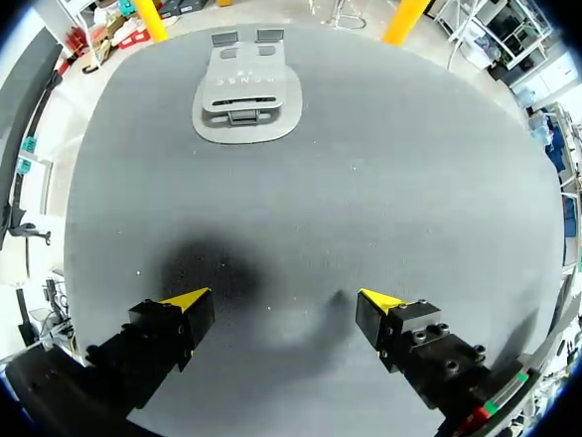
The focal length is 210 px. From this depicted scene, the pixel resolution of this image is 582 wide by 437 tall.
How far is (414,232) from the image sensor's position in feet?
0.448

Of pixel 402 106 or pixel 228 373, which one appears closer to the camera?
pixel 228 373

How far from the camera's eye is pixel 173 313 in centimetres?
6.7

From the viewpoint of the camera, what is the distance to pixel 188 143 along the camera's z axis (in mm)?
129

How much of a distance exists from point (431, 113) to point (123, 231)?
28.5 cm

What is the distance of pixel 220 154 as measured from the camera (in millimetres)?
130

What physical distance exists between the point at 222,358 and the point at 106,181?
0.164 meters

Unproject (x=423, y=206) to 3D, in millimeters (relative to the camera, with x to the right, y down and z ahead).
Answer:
(103, -9, 140)

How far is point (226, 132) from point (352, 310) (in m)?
0.148

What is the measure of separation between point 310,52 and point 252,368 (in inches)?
10.27

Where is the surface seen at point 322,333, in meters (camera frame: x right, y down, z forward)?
(0.021, 0.077, 0.124)

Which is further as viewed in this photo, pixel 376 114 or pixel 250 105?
pixel 376 114

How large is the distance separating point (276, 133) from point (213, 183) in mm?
54

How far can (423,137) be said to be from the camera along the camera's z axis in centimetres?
14.6

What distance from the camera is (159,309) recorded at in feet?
0.221

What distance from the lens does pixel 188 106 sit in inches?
5.16

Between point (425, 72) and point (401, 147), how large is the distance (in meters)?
0.132

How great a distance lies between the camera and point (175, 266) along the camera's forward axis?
0.392 feet

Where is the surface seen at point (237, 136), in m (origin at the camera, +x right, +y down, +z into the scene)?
(-0.036, -0.056, 0.132)

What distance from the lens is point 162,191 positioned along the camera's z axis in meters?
0.124
